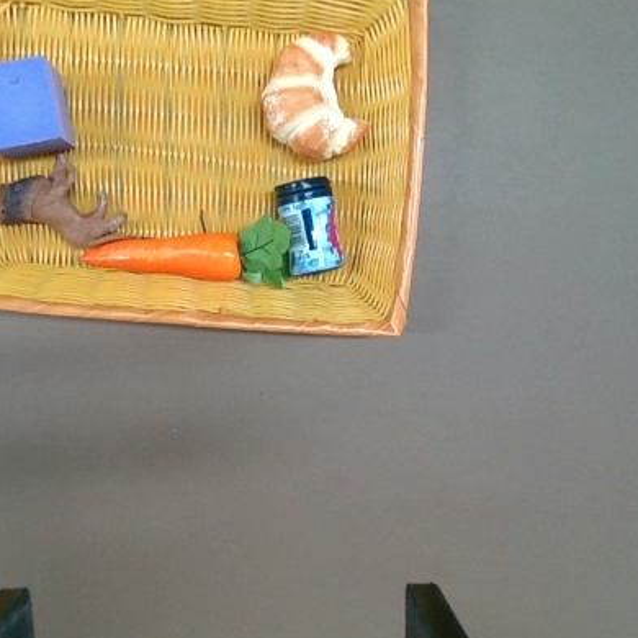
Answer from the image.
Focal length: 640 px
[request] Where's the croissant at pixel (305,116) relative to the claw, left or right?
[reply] right
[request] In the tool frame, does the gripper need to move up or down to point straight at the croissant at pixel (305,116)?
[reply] up
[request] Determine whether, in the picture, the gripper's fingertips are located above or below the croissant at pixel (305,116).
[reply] below
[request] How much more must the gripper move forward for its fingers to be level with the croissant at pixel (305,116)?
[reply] approx. 37.9 centimeters
